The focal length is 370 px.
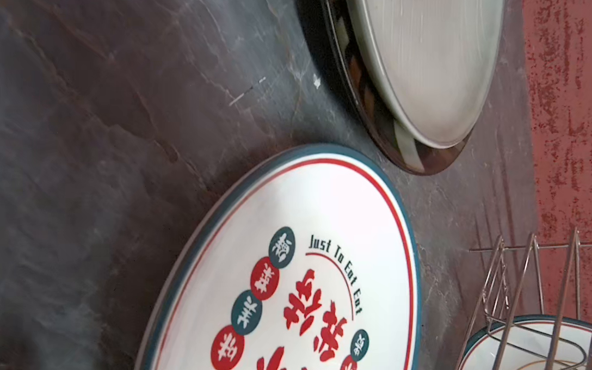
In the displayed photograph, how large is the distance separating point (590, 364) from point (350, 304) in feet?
0.506

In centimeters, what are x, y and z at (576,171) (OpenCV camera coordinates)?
(39.1, -1.1, 58.8)

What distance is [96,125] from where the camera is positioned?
0.368ft

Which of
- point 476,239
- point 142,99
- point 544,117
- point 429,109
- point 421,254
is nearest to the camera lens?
point 142,99

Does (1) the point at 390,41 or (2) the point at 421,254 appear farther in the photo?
(2) the point at 421,254

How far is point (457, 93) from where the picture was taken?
27.7 cm

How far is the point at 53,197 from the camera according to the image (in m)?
0.101

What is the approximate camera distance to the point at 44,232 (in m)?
0.099

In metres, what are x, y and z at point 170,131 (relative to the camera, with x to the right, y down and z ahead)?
(-0.047, -0.018, 0.133)

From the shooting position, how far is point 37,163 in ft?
0.324

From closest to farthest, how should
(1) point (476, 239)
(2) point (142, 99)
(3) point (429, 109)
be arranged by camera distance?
(2) point (142, 99) < (3) point (429, 109) < (1) point (476, 239)

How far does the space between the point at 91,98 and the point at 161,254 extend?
0.054 metres

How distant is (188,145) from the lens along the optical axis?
0.138m

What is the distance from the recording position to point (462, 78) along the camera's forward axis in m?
0.287

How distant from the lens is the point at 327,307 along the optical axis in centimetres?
19.5

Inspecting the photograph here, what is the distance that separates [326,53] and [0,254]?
6.60 inches

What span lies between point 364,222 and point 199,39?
0.120m

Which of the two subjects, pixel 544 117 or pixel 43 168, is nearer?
pixel 43 168

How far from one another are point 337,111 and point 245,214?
93 mm

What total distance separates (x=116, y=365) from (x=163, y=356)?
2.2 centimetres

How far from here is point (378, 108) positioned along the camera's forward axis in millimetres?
203

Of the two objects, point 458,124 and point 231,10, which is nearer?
point 231,10

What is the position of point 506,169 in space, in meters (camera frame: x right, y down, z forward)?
(0.244, -0.013, 0.478)
